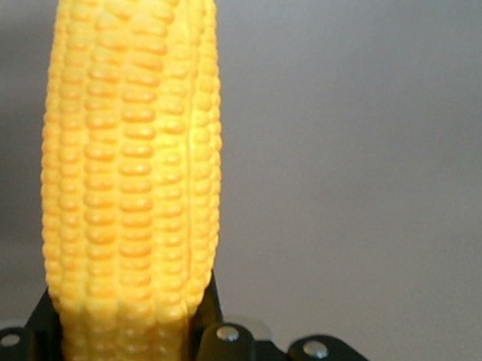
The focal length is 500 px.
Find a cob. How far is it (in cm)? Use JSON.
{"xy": [131, 176], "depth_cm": 11.5}
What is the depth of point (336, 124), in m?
0.371
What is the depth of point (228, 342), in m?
0.113
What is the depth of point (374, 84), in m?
0.366
